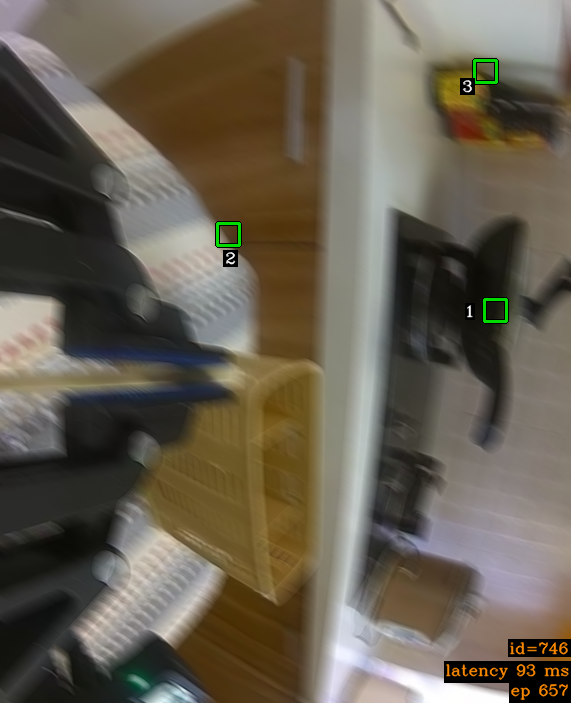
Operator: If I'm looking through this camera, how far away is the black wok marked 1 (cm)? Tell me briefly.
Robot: Depth: 49.3 cm.
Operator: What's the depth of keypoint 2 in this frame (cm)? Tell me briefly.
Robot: It's 50.3 cm away.
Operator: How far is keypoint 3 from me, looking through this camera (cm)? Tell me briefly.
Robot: Keypoint 3 sits about 50.8 cm away.
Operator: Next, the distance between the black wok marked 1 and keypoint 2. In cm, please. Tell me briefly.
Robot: Around 39.0 cm.
